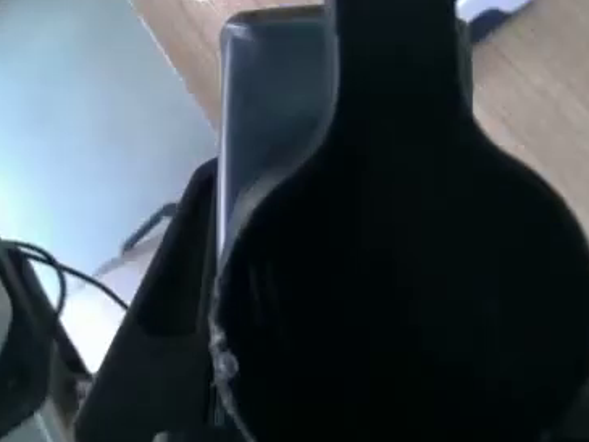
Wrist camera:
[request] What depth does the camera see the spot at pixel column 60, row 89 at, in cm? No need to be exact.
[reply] 153 cm
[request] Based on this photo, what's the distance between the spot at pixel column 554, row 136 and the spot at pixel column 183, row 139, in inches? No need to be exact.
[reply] 44 in
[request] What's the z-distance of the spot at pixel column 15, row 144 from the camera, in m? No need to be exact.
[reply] 1.51 m
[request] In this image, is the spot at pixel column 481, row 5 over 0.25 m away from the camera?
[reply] yes
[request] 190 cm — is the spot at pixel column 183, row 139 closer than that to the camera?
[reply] yes
